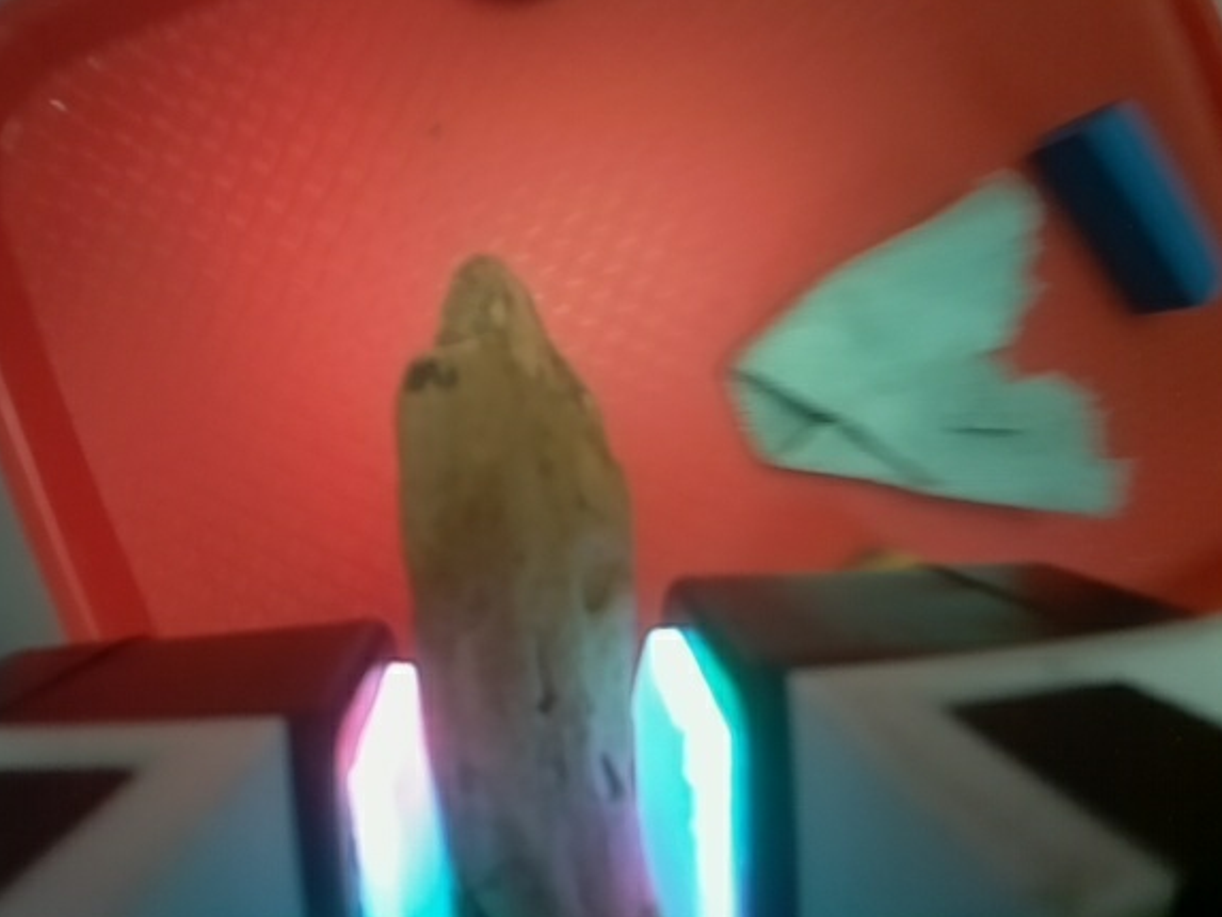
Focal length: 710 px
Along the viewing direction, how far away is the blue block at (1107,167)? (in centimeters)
~17.4 centimeters

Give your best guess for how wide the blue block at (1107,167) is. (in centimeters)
~2.9 centimeters

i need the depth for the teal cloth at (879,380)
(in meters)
~0.184 meters

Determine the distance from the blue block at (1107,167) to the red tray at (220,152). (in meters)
~0.238 meters

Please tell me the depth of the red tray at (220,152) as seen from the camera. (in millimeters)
~185 millimeters

